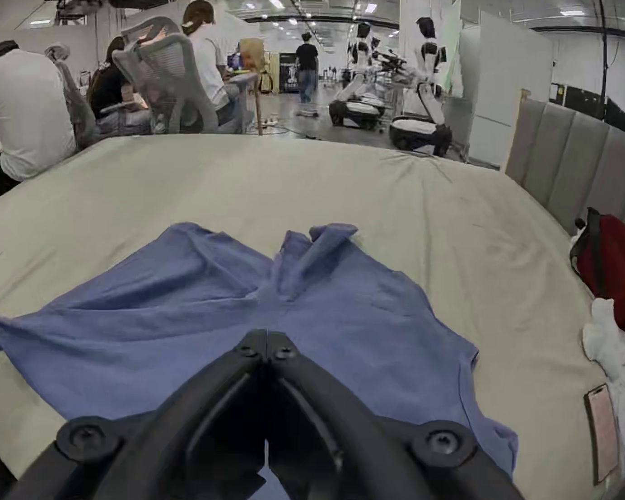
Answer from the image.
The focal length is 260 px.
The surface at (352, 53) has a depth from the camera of 2754 mm.
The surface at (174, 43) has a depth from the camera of 665 mm.
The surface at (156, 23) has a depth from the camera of 594 mm.
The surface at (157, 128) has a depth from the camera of 977 mm.
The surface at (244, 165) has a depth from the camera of 690 mm.
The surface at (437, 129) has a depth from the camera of 2356 mm.
